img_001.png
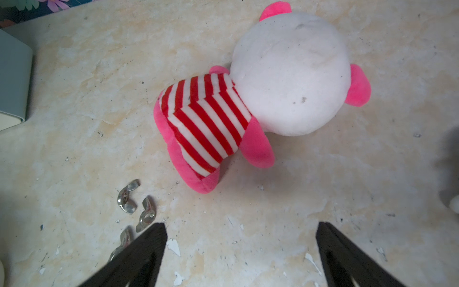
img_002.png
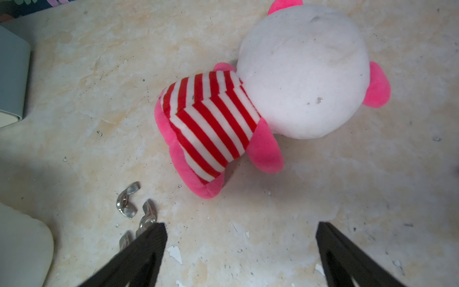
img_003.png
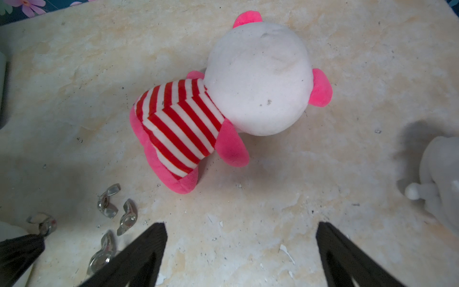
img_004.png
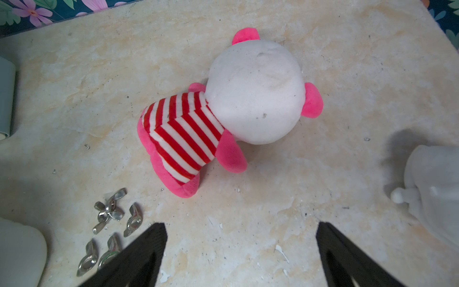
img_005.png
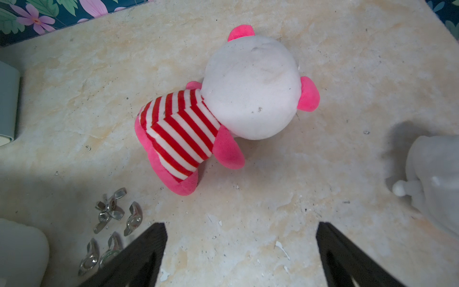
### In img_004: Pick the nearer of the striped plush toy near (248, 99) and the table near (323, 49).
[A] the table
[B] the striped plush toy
B

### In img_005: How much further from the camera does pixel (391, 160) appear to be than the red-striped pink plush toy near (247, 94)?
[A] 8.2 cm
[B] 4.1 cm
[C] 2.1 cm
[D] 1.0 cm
B

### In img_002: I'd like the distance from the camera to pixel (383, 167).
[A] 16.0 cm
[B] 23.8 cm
A

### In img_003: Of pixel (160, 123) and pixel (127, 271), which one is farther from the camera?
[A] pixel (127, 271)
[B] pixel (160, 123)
B

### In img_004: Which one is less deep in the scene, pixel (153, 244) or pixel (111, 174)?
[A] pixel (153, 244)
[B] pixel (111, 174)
A

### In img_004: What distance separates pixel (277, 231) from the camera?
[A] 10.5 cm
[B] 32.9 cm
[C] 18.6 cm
C

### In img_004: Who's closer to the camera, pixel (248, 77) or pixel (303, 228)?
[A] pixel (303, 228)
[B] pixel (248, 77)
B

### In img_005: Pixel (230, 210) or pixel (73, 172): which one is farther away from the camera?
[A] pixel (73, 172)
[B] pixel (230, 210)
A

